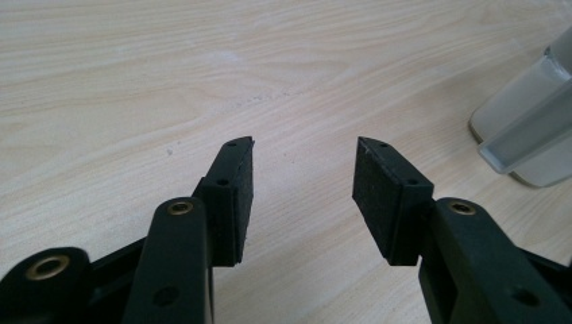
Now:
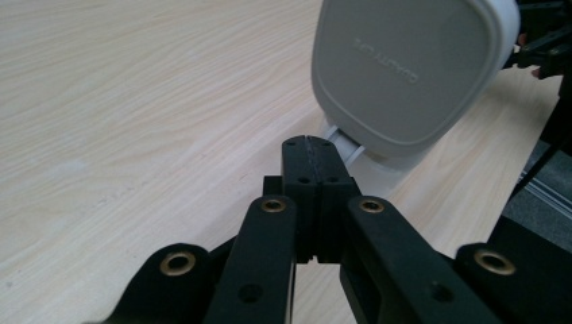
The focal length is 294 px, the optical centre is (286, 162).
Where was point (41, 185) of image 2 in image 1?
[197, 66]
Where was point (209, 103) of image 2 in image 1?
[362, 33]
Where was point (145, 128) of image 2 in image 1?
[298, 40]
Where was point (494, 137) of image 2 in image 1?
out of view
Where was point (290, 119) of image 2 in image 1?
[446, 71]
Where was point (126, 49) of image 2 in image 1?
out of view
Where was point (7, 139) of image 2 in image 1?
[165, 16]
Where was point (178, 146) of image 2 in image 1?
[332, 66]
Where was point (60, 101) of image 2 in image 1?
out of view
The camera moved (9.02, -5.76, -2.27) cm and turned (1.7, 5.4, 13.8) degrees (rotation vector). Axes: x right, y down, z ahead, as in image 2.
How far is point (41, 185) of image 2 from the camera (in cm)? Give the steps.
Same point in image 1: (197, 66)
Lens distortion: small
Without the rotation = (197, 66) rotated by (-1.7, -5.4, -13.8) degrees = (147, 100)
Disparity in x = 147 − 41 = 106 px
Pixels from centre = 147 − 286 = -139 px
Depth = (focal length × move right − pixels from centre × move ahead) / disparity = (294 × 9.02 − (-139) × (-2.27)) / 106 = (2651.88 − 315.53) / 106 = 2336.35 / 106 = 22.0 cm
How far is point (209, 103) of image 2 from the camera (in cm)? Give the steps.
Same point in image 1: (362, 33)
Lens distortion: small
Without the rotation = (362, 33) rotated by (-1.7, -5.4, -13.8) degrees = (302, 34)
Disparity in x = 302 − 209 = 93 px
Pixels from centre = 302 − 286 = 16 px
Depth = (focal length × move right − pixels from centre × move ahead) / disparity = (294 × 9.02 − 16 × (-2.27)) / 93 = (2651.88 − (-36.32)) / 93 = 2688.2 / 93 = 28.9 cm
